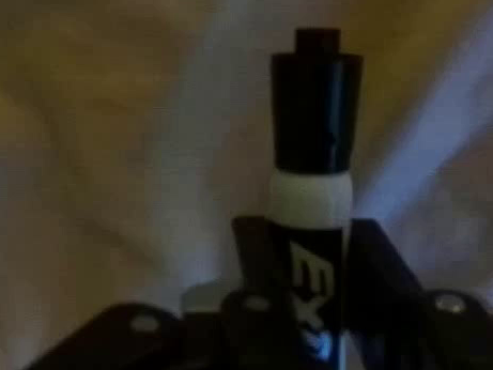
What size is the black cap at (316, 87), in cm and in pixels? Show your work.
True span ≈ 2.8 cm
Edges: (316, 28), (316, 173)
Span in the image = 173 - 28 = 145 px
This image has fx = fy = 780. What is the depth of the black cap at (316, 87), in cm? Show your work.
Distance from the camera = focal length * true span / span in the image = 780 * 2.8 / 145 = 15.1 cm
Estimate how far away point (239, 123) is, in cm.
20.1
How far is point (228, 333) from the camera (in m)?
0.119
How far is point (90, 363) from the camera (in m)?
0.110
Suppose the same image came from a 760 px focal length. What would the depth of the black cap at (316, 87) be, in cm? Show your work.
Distance from the camera = focal length * true span / span in the image = 760 * 2.8 / 145 = 14.7 cm
